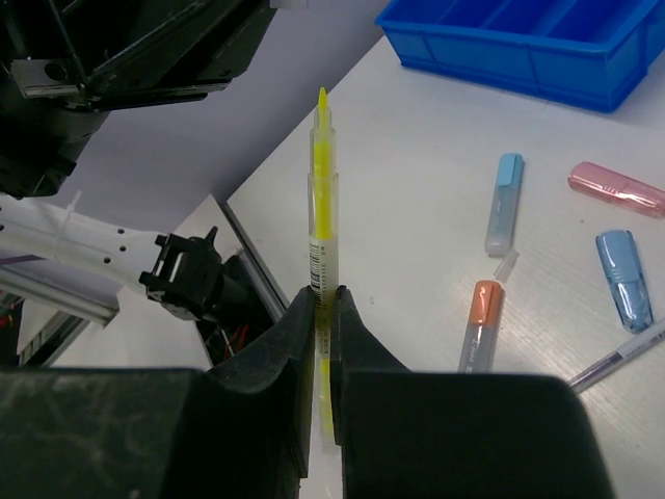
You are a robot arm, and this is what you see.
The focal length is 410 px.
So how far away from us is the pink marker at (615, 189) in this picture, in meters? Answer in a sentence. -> The estimated depth of the pink marker at (615, 189) from the camera is 0.359 m.
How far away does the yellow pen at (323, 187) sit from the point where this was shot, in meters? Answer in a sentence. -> In camera coordinates, the yellow pen at (323, 187) has a depth of 0.131 m.
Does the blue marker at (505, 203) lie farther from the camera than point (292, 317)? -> yes
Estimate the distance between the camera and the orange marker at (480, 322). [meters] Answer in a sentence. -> In this image, the depth of the orange marker at (480, 322) is roughly 0.365 m.
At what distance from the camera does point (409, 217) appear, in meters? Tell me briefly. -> The z-distance from the camera to point (409, 217) is 0.488 m.
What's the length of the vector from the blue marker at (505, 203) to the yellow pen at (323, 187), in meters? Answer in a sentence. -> The direct distance between the blue marker at (505, 203) and the yellow pen at (323, 187) works out to 0.333 m.
